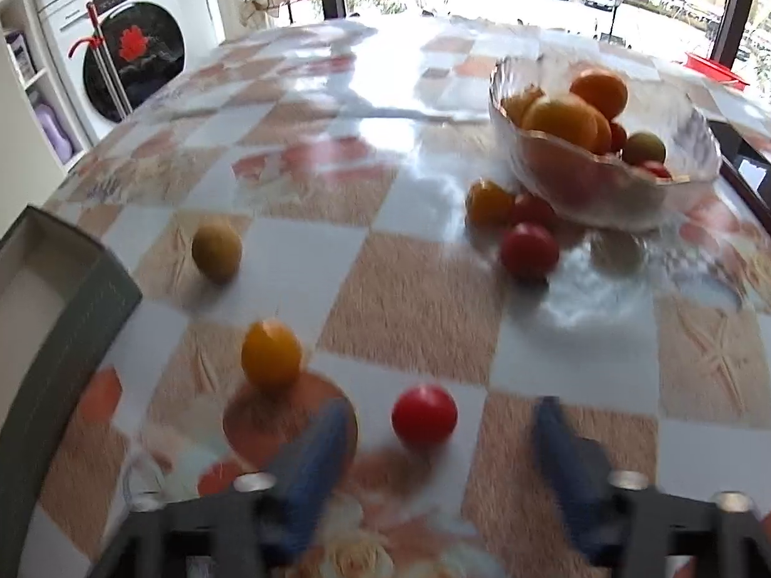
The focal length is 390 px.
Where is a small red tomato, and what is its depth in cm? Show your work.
Position in the image: (424, 415)
Edges: (394, 432), (454, 400)
Apparent size = sqrt((454 - 394)**2 + (432 - 400)**2) = 68 px
True size ~ 2.0 cm
Distance from the camera = focal length * true size / apparent size = 390 * 2.0 / 68 = 11.5 cm
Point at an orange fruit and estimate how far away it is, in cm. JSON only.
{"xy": [271, 352], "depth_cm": 12.0}
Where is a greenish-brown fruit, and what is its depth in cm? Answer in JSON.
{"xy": [218, 249], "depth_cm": 14.6}
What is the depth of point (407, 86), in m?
0.257
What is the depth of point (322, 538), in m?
0.102
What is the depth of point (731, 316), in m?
0.144
